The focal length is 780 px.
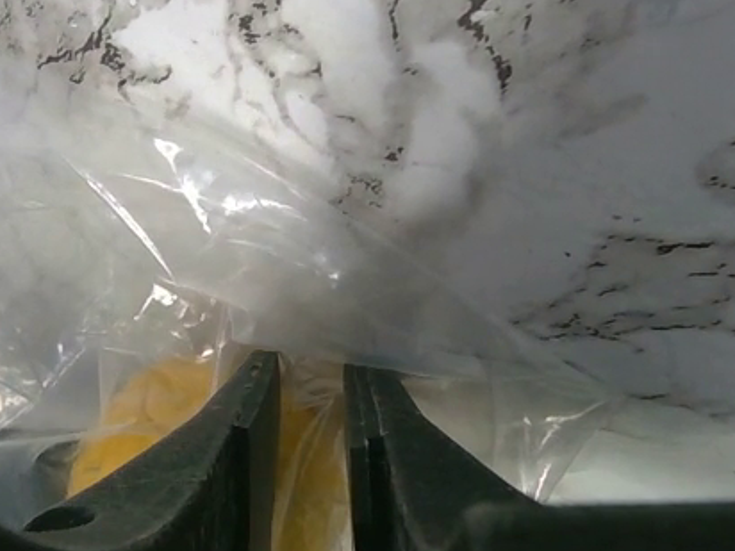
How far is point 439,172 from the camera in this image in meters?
0.106

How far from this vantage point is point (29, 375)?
0.598 ft

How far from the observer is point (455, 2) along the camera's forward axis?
0.086 m

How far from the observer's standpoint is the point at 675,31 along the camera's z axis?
77 mm

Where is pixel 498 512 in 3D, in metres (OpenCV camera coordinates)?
(0.006, 0.010, 0.034)

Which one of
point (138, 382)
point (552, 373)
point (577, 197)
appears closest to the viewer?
point (577, 197)

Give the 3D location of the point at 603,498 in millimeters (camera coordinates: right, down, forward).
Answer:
(44, 41, 144)

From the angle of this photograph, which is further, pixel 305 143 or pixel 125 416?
pixel 125 416

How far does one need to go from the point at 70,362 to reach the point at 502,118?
0.404 feet

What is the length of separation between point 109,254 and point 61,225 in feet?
0.041

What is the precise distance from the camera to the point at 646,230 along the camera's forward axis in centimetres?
9.7

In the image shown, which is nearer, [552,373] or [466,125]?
[466,125]

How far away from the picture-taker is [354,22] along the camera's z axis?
0.095 m

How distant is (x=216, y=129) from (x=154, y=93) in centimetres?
1.2

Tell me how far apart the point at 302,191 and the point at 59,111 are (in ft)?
0.171

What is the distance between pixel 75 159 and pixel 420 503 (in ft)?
0.342

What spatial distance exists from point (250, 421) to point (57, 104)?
0.243 ft

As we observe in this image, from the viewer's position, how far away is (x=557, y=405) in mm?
131

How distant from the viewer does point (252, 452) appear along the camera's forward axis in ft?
0.329

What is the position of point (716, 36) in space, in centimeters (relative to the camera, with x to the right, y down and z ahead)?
(3.4, -2.3, 7.5)

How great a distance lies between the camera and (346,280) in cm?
13.6

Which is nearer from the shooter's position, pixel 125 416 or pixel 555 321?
pixel 555 321

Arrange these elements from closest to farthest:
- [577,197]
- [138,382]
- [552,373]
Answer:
1. [577,197]
2. [552,373]
3. [138,382]
